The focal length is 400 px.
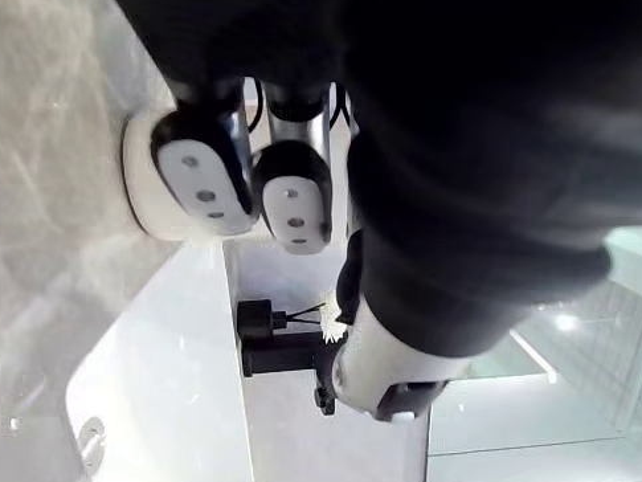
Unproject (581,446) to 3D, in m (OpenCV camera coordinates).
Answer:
(0.547, 0.432, 0.780)

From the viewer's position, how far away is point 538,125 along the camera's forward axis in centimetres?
4.5

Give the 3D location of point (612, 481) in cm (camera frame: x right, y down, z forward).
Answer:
(64.5, 53.2, 81.2)

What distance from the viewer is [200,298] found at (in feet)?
1.46

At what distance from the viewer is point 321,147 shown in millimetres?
118

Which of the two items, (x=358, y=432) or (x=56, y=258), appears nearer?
(x=56, y=258)

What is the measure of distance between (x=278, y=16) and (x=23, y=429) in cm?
14.5

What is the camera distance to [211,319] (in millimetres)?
457

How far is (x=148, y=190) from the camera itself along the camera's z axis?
201 millimetres

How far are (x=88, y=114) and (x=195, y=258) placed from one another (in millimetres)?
277

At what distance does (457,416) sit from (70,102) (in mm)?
757

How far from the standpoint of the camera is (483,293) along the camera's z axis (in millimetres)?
59

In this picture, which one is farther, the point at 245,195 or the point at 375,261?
the point at 245,195

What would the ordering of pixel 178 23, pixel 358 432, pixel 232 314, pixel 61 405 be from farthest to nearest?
pixel 358 432 > pixel 232 314 > pixel 61 405 > pixel 178 23

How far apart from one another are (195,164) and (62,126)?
81mm

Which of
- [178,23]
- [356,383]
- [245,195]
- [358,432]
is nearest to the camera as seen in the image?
[178,23]

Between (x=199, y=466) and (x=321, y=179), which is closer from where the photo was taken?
(x=321, y=179)

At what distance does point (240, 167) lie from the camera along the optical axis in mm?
109

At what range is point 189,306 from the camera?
1.458ft

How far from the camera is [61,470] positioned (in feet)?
0.48

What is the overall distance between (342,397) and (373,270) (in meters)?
0.06

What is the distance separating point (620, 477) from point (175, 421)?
3.128ft

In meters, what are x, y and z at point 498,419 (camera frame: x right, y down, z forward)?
(0.343, 0.346, 0.734)
